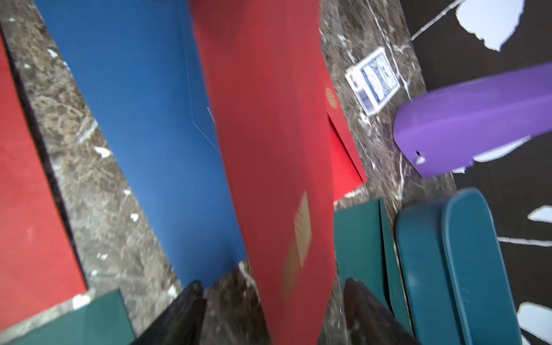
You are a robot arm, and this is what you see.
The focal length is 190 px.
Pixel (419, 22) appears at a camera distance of sixteen inches.
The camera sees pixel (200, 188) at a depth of six inches.
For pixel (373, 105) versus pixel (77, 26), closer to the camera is pixel (77, 26).
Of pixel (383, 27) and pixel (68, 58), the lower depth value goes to pixel (68, 58).
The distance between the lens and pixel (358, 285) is three inches.
